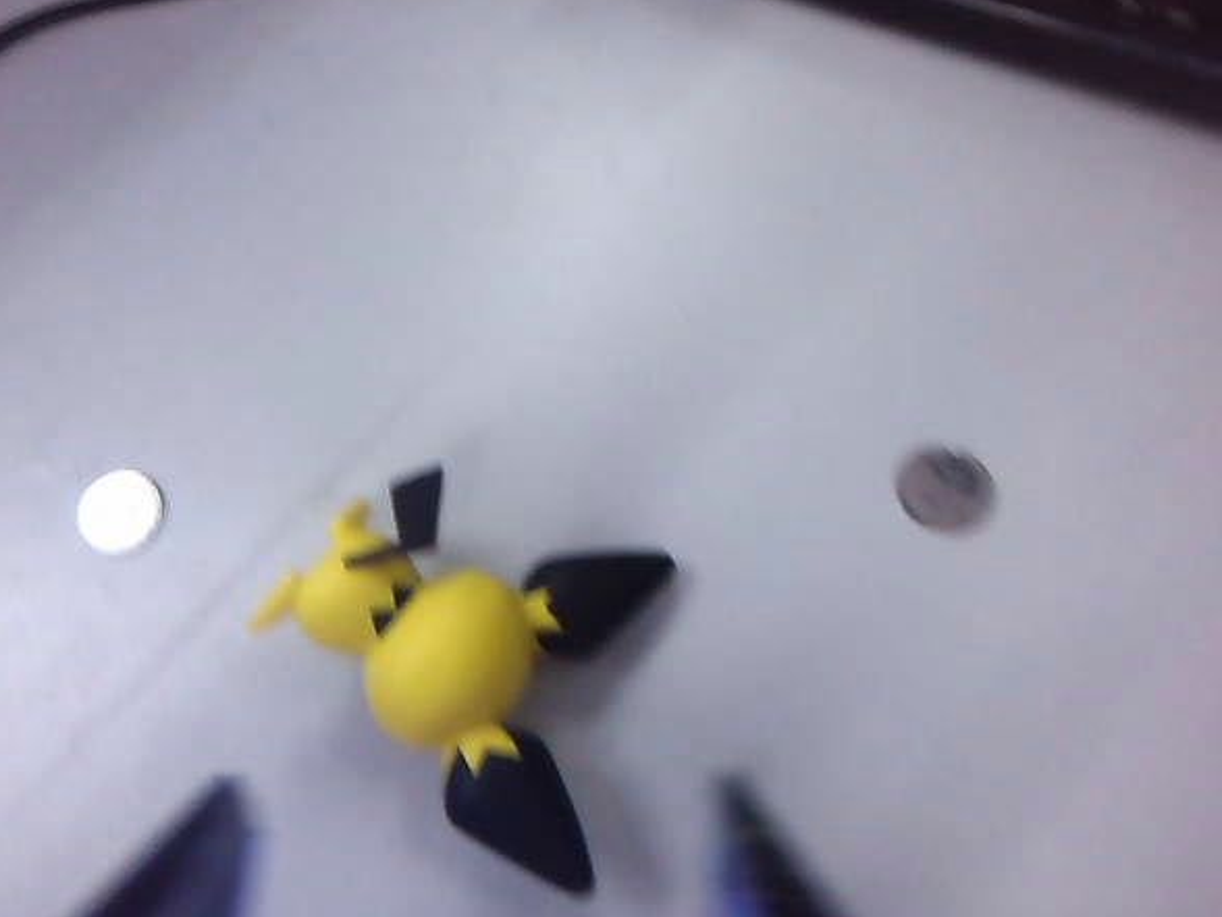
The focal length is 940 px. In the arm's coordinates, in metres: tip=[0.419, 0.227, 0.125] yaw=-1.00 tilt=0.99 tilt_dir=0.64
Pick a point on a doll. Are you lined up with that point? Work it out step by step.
Doll: at (439, 639)
Going straight down, the gripper lands at: (561, 817)
Offset right in the picture ≈ -0.020 m
Offset up in the picture ≈ 0.028 m
Picture right, in the arm's axes = (cos(yaw), sin(yaw)) = (cos(-1.00), sin(-1.00)) = (0.540, -0.841)
Picture up, in the arm's axes = (-sin(yaw), cos(yaw)) = (0.841, 0.540)
Move = offset right * picture right + offset up * picture up = -0.020 * (0.540, -0.841) + 0.028 * (0.841, 0.540) = (0.013, 0.032) m
Goal = tip + move = (0.419, 0.227) + (0.013, 0.032) = (0.432, 0.259) m
Distance to move = sqrt(0.013^2 + 0.032^2) = 0.035 m
Lined up (within 0.02 m)? 0.035 >= 0.02, so no
